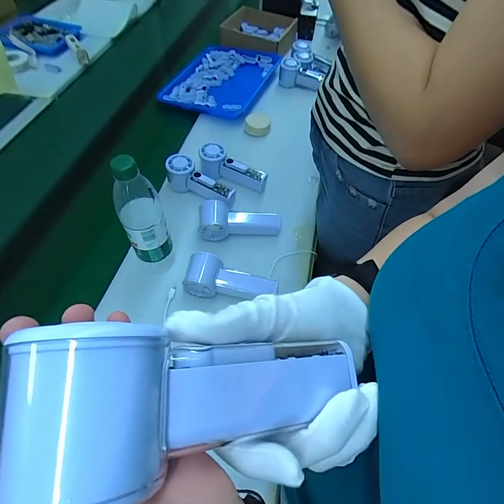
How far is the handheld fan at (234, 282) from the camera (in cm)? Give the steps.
Opposite edges: (187, 267), (275, 293)
Physical size ≈ 15.2 cm
Size in the image = √((275 - 187)² + (293 - 267)²) = 92 px
Focal length ≈ 330 px
Depth = focal length · physical size / size in the image = 330 · 15.2 / 92 = 54.5 cm
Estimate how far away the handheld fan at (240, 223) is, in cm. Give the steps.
Opposite edges: (199, 221), (280, 221)
Physical size ≈ 15.3 cm
Size in the image = 280 - 199 = 81 px
Depth = focal length · physical size / size in the image = 330 · 15.3 / 81 = 62.3 cm
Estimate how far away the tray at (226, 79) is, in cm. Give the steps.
Opposite edges: (157, 99), (280, 57)
Physical size ≈ 36.9 cm
Size in the image = √((280 - 157)² + (99 - 57)²) = 130 px
Depth = focal length · physical size / size in the image = 330 · 36.9 / 130 = 93.7 cm
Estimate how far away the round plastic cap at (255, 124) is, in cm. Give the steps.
Opposite edges: (244, 124), (271, 124)
Physical size ≈ 6.7 cm
Size in the image = 271 - 244 = 27 px
Depth = focal length · physical size / size in the image = 330 · 6.7 / 27 = 81.9 cm
